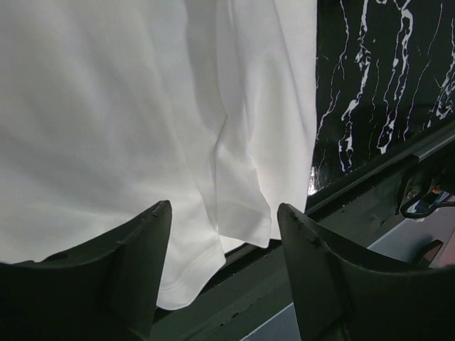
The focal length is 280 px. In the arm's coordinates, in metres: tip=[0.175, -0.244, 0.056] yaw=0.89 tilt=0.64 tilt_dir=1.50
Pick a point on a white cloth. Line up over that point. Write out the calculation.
White cloth: at (138, 103)
Spot straight below the gripper: (189, 172)
Gap right in the image ~ -0.027 m
Gap up in the image ~ 0.050 m
Image right, in the arm's axes = (cos(yaw), sin(yaw)) = (cos(0.89), sin(0.89)) = (0.629, 0.777)
Image up, in the arm's axes = (-sin(yaw), cos(yaw)) = (-0.777, 0.629)
Move = gap right * image right + gap up * image up = -0.027 * (0.629, 0.777) + 0.050 * (-0.777, 0.629) = (-0.056, 0.010) m
New position = tip + move = (0.175, -0.244) + (-0.056, 0.010) = (0.119, -0.234) m
Distance to move = sqrt((-0.056)**2 + 0.010**2) = 0.057 m
Lined up before the move (within 0.02 m)? 0.057 >= 0.02, so no
